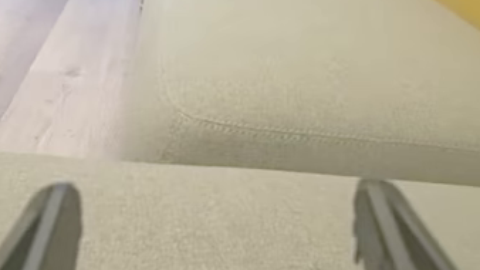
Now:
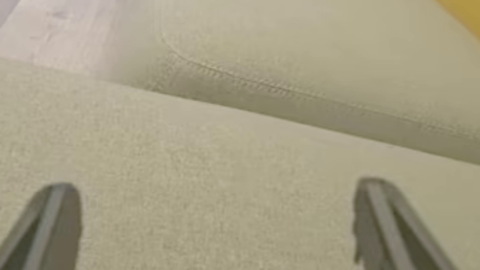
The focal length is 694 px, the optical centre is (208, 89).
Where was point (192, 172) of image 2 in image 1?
[202, 258]
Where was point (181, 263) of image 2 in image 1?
out of view
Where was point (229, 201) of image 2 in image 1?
out of view
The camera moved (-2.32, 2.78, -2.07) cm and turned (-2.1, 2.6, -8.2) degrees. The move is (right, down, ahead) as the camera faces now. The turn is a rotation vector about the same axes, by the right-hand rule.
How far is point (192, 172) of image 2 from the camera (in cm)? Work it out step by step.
In image 1: (202, 258)
Lens distortion: small
Corrected for the turn = (202, 258) rotated by (2.1, -2.6, 8.2) degrees = (149, 227)
Shift in y = 227 − 172 = 55 px
Pixels from centre = 227 − 89 = 138 px
Depth = (focal length × move down − pixels from centre × move ahead) ÷ shift = (694 × 2.78 − 138 × (-2.07)) ÷ 55 = (1929.32 − (-285.66)) ÷ 55 = 2214.98 ÷ 55 = 40.3 cm
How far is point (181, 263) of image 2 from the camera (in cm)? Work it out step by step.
In image 1: out of view, so can't triangulate
Depth by eye ≈ 32.3 cm
